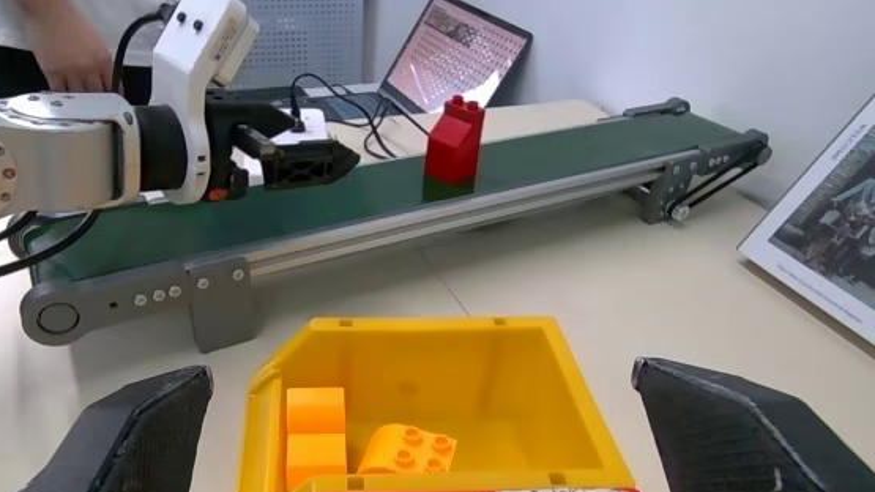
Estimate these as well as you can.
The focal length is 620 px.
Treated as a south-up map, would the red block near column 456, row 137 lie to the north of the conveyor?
no
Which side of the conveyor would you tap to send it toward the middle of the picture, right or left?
left
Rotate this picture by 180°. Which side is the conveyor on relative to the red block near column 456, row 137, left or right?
right
